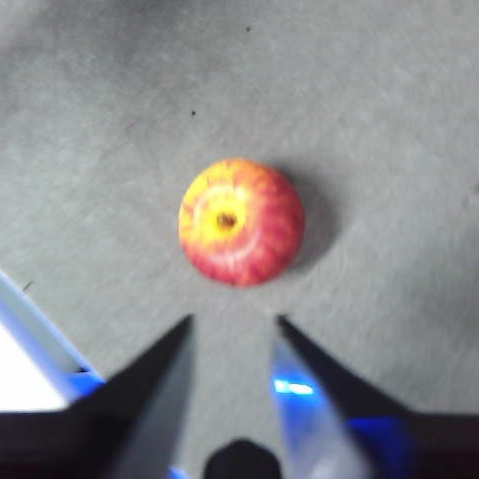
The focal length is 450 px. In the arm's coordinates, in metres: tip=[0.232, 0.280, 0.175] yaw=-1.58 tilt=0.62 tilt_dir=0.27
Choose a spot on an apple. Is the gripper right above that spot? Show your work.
Apple: pixel (240, 223)
Where the gripper would land: (282, 332)
Error right in the picture: about -0.018 m
Error up in the picture: about 0.059 m
Picture right, in the arm's axes = (cos(yaw), sin(yaw)) = (cos(-1.58), sin(-1.58)) = (-0.009, -1.000)
Picture up, in the arm's axes = (-sin(yaw), cos(yaw)) = (1.000, -0.009)
Move = error right * picture right + error up * picture up = -0.018 * (-0.009, -1.000) + 0.059 * (1.000, -0.009) = (0.059, 0.017) m
Target = tip + move = (0.232, 0.280) + (0.059, 0.017) = (0.291, 0.297) m
Distance to move = sqrt(0.059^2 + 0.017^2) = 0.061 m
Lined up (within 0.02 m)? 0.061 >= 0.02, so no
